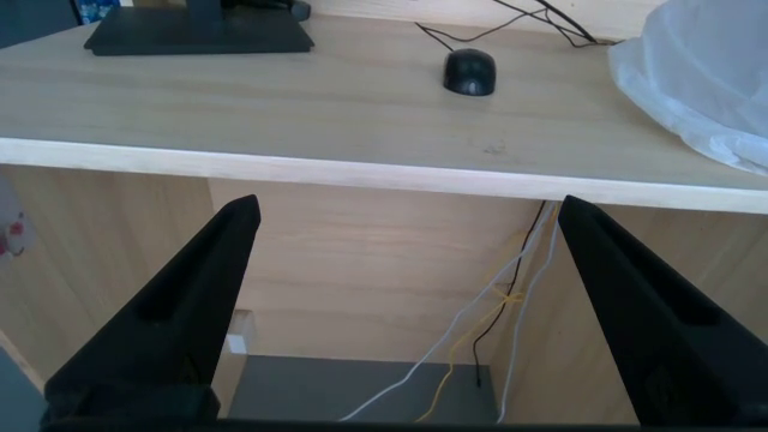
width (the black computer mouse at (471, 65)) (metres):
0.047
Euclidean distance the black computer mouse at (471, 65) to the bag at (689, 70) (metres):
0.173
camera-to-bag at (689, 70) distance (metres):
0.303
